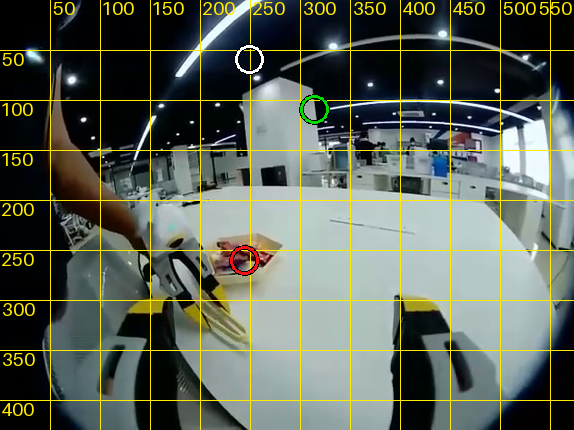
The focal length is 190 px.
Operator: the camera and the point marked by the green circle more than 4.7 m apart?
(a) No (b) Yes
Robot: a
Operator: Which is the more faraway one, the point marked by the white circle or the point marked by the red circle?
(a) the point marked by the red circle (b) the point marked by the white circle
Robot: b
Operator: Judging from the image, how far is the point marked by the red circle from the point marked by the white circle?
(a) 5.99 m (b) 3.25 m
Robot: b
